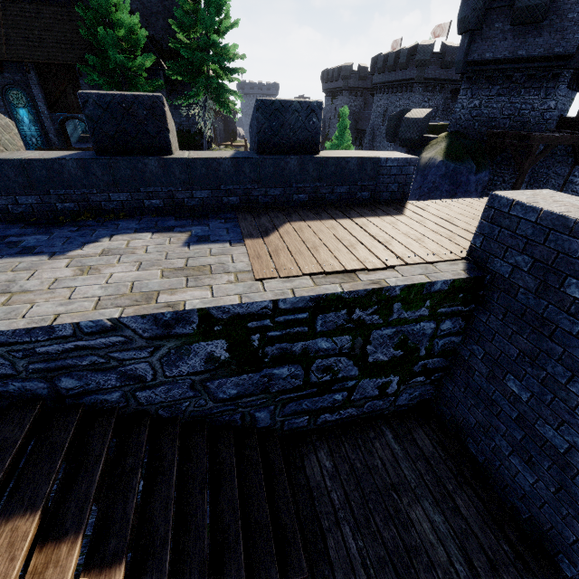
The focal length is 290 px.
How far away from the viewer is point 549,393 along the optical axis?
3.44m

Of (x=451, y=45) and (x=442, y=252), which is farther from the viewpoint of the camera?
(x=451, y=45)

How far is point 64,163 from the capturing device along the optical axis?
505 centimetres

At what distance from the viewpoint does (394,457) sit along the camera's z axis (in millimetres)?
4699

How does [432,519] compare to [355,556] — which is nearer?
[355,556]

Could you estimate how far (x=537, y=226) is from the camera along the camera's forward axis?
3365mm

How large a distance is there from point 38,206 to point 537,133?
65.0ft

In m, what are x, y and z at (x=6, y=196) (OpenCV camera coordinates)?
(-4.99, -1.64, 5.11)

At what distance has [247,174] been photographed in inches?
231

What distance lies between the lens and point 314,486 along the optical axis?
429 centimetres

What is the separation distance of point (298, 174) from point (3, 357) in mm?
5429

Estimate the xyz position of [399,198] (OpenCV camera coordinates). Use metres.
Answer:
(2.65, -2.20, 6.99)

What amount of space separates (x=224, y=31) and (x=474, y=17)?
14.5 metres

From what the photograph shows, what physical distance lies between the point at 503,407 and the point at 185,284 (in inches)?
183

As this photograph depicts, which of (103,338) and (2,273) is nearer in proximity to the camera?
(103,338)

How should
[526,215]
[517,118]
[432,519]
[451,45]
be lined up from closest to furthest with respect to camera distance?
[526,215]
[432,519]
[517,118]
[451,45]

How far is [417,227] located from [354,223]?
3.91ft

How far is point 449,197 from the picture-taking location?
53.6 feet

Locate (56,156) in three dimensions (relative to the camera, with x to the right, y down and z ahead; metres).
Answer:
(-4.15, -2.37, 5.15)

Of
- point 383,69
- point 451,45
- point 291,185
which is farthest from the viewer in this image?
point 383,69

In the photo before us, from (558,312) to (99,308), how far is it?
5073mm

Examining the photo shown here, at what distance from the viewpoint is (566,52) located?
13570 millimetres

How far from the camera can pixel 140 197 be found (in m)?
5.62
